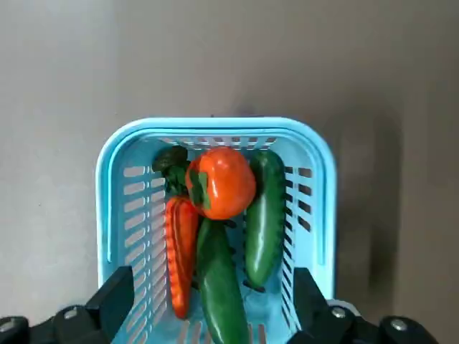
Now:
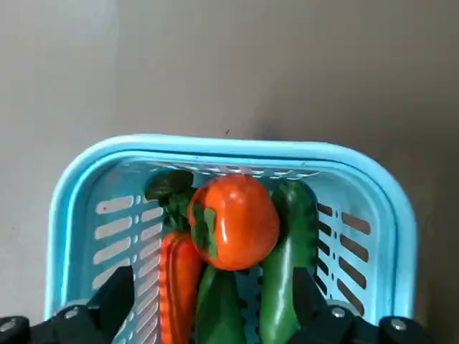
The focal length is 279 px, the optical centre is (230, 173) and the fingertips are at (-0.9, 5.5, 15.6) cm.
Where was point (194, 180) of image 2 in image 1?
[188, 155]
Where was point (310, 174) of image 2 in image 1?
[273, 141]
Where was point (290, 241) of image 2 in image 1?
[265, 195]
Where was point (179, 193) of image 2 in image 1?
[177, 165]
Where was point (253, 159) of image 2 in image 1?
[232, 130]
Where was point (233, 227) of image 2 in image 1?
[221, 186]
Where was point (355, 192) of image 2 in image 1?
[302, 150]
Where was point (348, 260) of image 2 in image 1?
[302, 199]
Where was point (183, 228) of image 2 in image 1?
[181, 193]
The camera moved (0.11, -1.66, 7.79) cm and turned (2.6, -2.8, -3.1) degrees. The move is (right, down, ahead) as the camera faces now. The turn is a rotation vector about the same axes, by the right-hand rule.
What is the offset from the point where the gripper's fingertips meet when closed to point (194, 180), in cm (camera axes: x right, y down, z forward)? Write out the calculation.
In image 1: (188, 155)
Lens distortion: small
Corrected for the turn = (188, 155) rotated by (-2.6, 2.8, 3.1) degrees = (203, 166)
Shift in y = 166 - 180 = -14 px
Pixels from centre = 166 - 173 = -7 px
Depth = (focal length · move down - pixels from centre · move ahead) / shift = (279 · (-1.66) - (-7) · 7.79) / (-14) = (-463.14 - (-54.53)) / (-14) = -408.61 / (-14) = 29.2 cm
Right of the camera = (x - centre x) · depth / focal length = (194 - 230) · 29.2 / 279 = -3.8 cm
Down from the camera = (y - centre y) · depth / focal length = (180 - 173) · 29.2 / 279 = 0.7 cm
From the fingertips = (right, down, depth) - fingertips = (-3.8, 0.7, 29.2) - (-0.9, 5.5, 15.6) = (-2.9, -4.8, 13.6) cm
Between the fingers? no
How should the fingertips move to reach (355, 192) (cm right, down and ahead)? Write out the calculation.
In image 1: (302, 150)
Lens distortion: small
Corrected for the turn = (302, 150) rotated by (-2.6, 2.8, 3.1) degrees = (317, 167)
Shift in x = 317 - 355 = -38 px
Pixels from centre = 317 - 230 = 87 px
Depth = (focal length · move right - pixels from centre · move ahead) / shift = (279 · 0.11 - 87 · 7.79) / (-38) = (30.69 - 677.73) / (-38) = -647.04 / (-38) = 17.0 cm
Right of the camera = (x - centre x) · depth / focal length = (355 - 230) · 17.0 / 279 = 7.6 cm
Down from the camera = (y - centre y) · depth / focal length = (192 - 173) · 17.0 / 279 = 1.2 cm
From the fingertips = (right, down, depth) - fingertips = (7.6, 1.2, 17.0) - (-0.9, 5.5, 15.6) = (8.5, -4.3, 1.4) cm
Between the fingers? no
